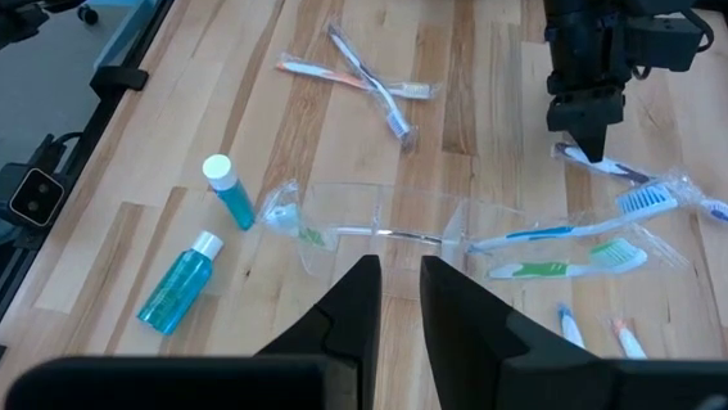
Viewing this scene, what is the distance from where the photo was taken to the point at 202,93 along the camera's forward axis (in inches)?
18.46

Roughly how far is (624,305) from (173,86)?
0.514 metres

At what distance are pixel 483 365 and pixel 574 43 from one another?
0.369 m

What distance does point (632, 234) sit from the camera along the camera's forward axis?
1.339ft

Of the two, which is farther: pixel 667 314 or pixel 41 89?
pixel 41 89

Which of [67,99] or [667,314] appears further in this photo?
[67,99]

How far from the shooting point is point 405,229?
404 millimetres

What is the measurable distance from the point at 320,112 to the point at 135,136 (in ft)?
0.652

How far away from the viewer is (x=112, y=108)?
456 millimetres

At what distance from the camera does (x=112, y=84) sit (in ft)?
1.524

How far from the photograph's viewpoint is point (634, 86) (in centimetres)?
49.4

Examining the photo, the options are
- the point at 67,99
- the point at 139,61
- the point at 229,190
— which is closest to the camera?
the point at 229,190

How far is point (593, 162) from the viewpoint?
42.8 centimetres

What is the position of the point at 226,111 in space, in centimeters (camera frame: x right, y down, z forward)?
(-15.2, -10.4, 45.9)

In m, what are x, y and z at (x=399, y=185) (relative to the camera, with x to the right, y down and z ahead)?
(0.036, -0.020, 0.425)

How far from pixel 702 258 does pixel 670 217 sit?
0.046 meters

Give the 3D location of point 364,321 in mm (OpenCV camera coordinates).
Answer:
(0, 19, 69)

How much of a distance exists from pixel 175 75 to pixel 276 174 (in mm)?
184

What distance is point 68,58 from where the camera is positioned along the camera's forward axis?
1.562 metres

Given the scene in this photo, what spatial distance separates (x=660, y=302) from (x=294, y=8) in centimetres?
52.0

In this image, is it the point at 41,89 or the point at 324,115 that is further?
the point at 41,89

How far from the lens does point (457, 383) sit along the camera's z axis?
0.076m

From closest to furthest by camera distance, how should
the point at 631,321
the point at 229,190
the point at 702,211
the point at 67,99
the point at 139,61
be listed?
1. the point at 229,190
2. the point at 631,321
3. the point at 702,211
4. the point at 139,61
5. the point at 67,99
